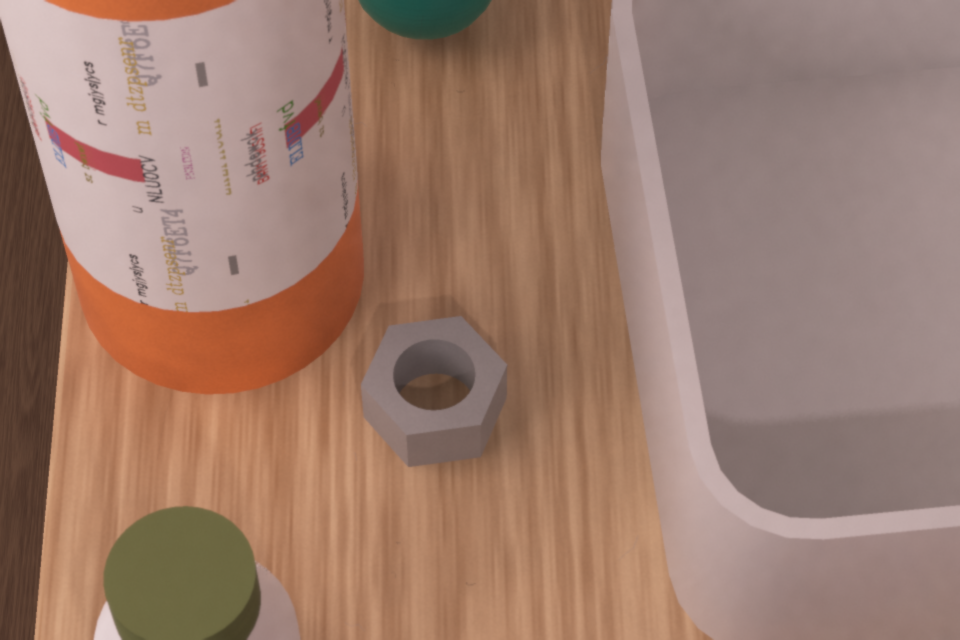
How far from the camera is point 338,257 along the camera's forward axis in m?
0.573

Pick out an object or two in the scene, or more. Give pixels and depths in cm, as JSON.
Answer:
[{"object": "nut", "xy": [426, 357], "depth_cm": 58.7}]

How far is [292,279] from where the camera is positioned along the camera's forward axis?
55.9 cm

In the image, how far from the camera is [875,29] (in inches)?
24.60

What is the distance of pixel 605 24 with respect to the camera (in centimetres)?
65.5

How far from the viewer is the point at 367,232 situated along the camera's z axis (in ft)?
2.026

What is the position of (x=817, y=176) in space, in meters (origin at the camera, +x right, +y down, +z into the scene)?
(0.092, -0.039, 0.623)

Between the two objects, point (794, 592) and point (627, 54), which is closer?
point (794, 592)

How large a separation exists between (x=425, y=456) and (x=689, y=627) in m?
0.078

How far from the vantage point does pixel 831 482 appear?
57.4 cm

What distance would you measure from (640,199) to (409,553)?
10.4cm

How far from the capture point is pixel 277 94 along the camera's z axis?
49.9 cm

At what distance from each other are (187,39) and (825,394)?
20.4 cm

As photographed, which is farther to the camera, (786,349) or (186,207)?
(786,349)

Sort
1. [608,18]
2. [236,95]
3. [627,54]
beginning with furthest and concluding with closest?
[608,18]
[627,54]
[236,95]

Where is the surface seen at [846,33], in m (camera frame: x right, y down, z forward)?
(0.100, -0.078, 0.625)

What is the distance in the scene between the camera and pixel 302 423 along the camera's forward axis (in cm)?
58.6

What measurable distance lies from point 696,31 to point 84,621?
0.224 metres
